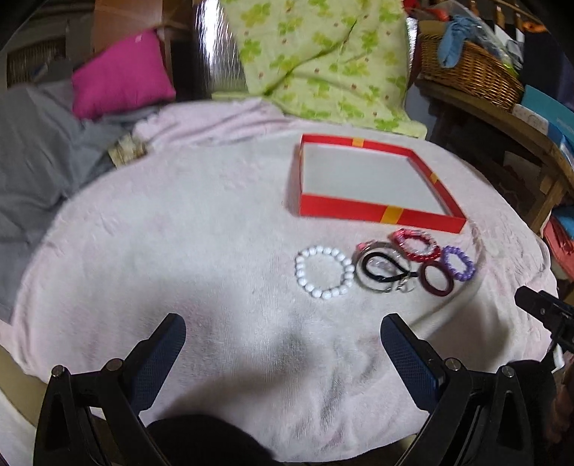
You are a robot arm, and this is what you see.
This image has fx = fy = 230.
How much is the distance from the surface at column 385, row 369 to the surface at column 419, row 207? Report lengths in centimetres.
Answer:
26.9 centimetres or so.
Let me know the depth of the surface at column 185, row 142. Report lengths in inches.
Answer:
Around 22.3 inches.
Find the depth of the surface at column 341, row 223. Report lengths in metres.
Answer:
Looks like 0.298 metres.
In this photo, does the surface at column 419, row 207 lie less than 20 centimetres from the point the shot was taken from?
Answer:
No
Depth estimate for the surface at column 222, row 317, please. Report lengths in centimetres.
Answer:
I'd estimate 19.8 centimetres.
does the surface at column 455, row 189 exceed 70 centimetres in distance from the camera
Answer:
No
